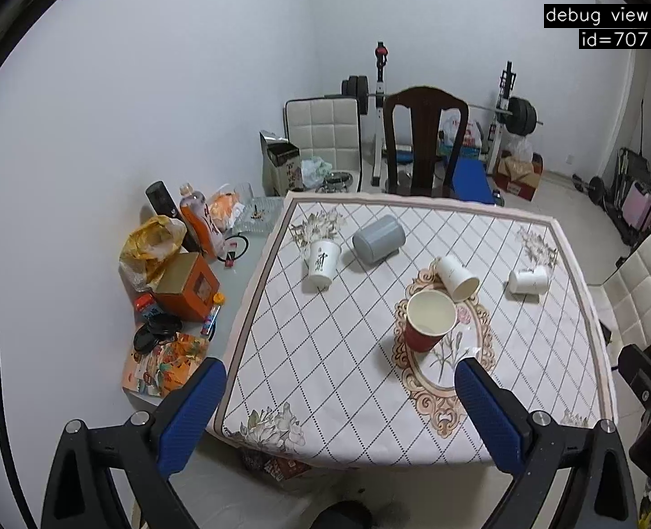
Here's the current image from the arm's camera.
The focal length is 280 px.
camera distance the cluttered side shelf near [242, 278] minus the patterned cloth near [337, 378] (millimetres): 191
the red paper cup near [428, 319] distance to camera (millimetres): 438
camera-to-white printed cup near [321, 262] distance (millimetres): 604
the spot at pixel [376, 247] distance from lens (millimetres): 613
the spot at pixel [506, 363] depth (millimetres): 452
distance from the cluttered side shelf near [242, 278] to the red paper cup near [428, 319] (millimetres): 459
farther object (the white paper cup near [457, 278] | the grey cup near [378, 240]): grey cup
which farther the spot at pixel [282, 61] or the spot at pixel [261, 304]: spot at pixel [282, 61]
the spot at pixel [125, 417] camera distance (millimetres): 495
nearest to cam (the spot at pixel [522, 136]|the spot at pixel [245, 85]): spot at pixel [245, 85]
